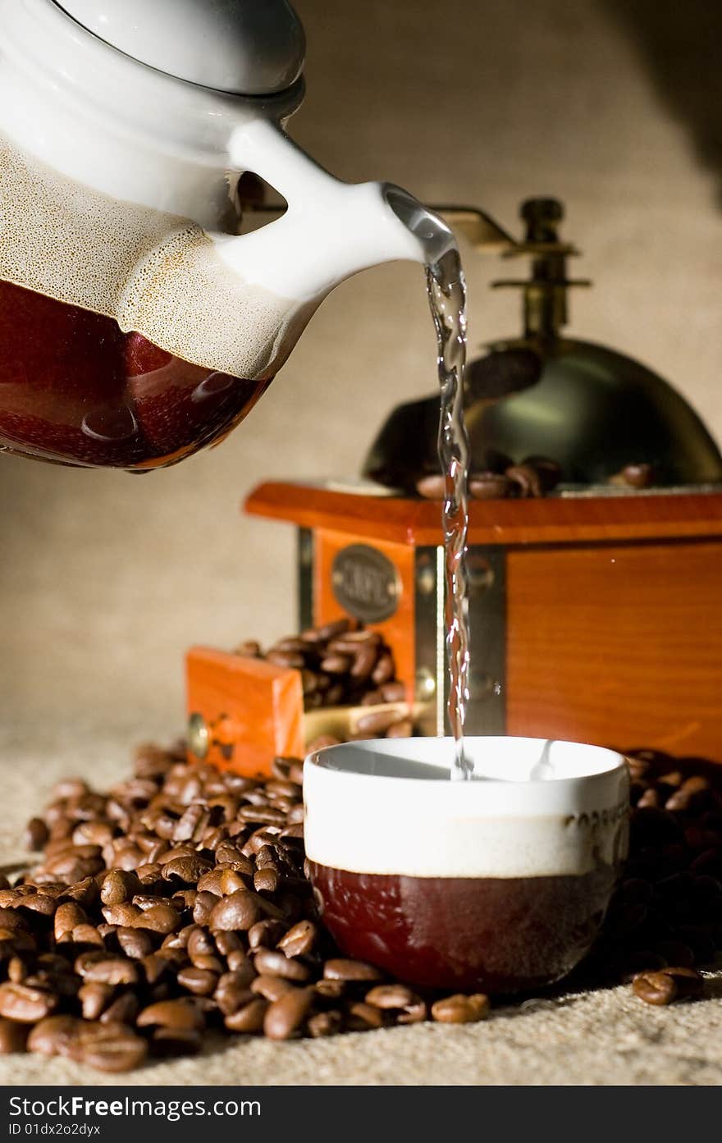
Q: What is the depth separation between the coffee bean near (107, 1047) and the metal label plate on grinder near (366, 583), the farther of the two?
(A) 4.9 in (B) 9.4 in (C) 2.5 in (D) 1.3 in
A: B
Q: Do you think the spot at (544, 619) or the coffee cup is closer to the camera?
(A) the coffee cup (B) the spot at (544, 619)
A: A
Q: The spot at (614, 616) closer than the spot at (77, 58)?
(A) Yes (B) No
A: B
Q: Report the point-to-point distance between the coffee cup near (466, 857) and the metal label plate on grinder near (366, 583).
(A) 5.4 in (B) 15.9 in (C) 9.2 in
A: C
Q: In this picture, how far from the camera is the spot at (187, 275)?
(A) 31.0 in (B) 19.9 in
A: B
Q: How far is the spot at (544, 619) from the coffee bean near (107, 1047)?
(A) 21.9 in (B) 9.7 in (C) 14.6 in
A: B
Q: How far does the spot at (187, 275) sit from the spot at (614, 616)?
(A) 15.4 in (B) 8.8 in (C) 5.0 in
A: B
